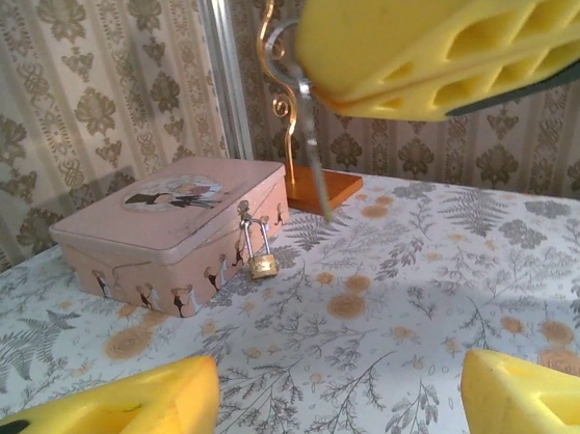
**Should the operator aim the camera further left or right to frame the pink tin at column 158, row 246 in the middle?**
left

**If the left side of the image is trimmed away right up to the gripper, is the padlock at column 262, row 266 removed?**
yes

